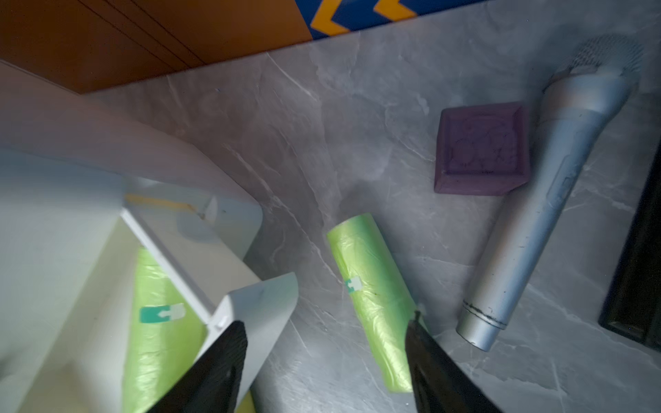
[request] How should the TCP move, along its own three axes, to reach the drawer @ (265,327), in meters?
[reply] 0.041 to the left, then 0.052 down, then 0.042 forward
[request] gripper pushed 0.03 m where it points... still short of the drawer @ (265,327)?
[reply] yes
